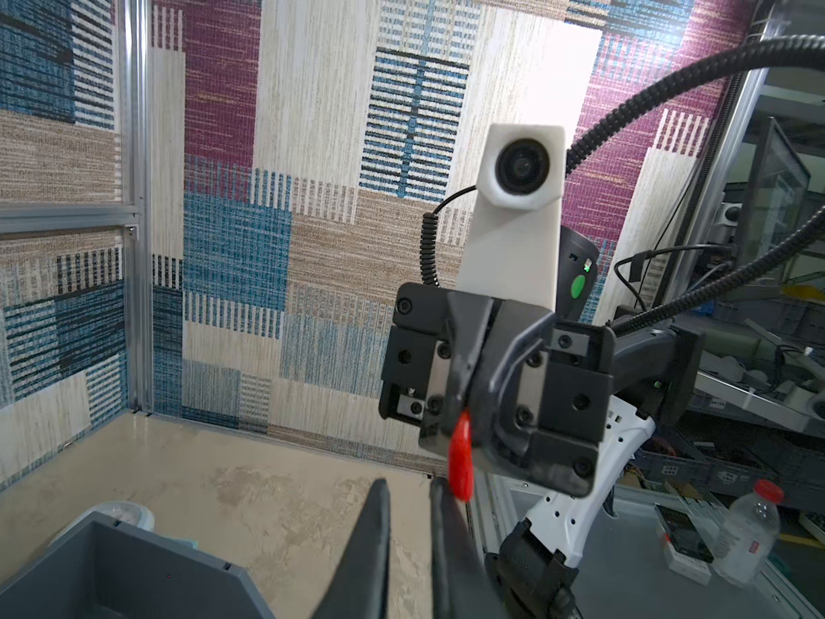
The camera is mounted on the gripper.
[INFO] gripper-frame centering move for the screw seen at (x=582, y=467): 6.8 cm right, 3.1 cm down
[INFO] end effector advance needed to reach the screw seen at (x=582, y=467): 3.3 cm
